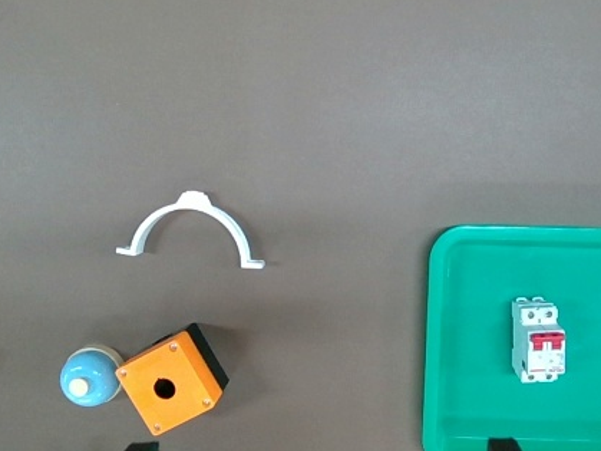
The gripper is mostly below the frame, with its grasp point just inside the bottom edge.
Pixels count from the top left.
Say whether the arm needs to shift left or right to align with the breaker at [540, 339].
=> right
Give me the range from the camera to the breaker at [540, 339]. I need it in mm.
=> around 521 millimeters
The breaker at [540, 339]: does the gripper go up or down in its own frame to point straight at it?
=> down
